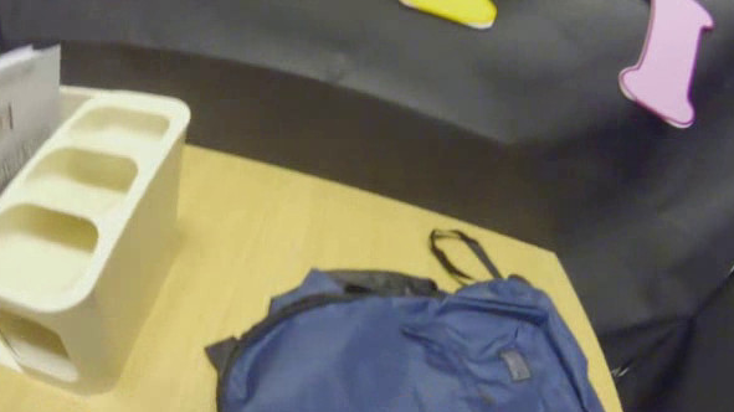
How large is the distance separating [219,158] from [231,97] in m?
0.103

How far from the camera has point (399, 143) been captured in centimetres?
53.7

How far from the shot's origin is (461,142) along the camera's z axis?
20.80 inches

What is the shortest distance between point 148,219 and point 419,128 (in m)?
0.377

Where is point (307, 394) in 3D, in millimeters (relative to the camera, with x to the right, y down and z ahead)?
(-38, 151, 255)

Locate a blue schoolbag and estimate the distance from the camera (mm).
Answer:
(411,396), 273 mm

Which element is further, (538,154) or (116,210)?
(538,154)

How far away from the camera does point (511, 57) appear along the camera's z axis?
1.549 feet

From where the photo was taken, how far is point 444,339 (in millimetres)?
332

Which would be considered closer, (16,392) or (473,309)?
(16,392)

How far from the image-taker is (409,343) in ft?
1.033

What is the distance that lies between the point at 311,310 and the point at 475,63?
1.307 ft

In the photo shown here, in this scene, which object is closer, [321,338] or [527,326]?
[321,338]

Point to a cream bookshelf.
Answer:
[67,250]

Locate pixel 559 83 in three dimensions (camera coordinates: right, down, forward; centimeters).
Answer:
(26.6, -19.1, 47.5)

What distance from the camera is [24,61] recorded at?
0.566 ft

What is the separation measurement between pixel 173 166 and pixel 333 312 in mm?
184

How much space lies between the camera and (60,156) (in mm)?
212

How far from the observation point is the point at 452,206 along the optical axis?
0.598 meters
